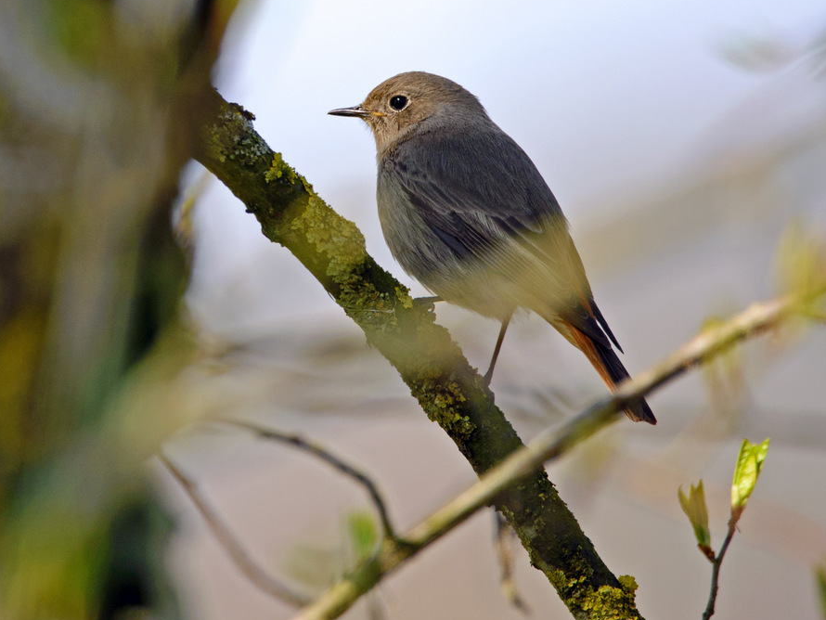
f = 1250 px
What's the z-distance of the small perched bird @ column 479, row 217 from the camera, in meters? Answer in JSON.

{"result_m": 0.372}

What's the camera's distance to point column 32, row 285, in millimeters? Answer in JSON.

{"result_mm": 213}

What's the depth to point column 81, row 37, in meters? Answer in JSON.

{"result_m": 0.143}

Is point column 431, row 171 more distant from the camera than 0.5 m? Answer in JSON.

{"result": false}

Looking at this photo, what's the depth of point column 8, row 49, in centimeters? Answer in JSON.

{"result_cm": 14.8}

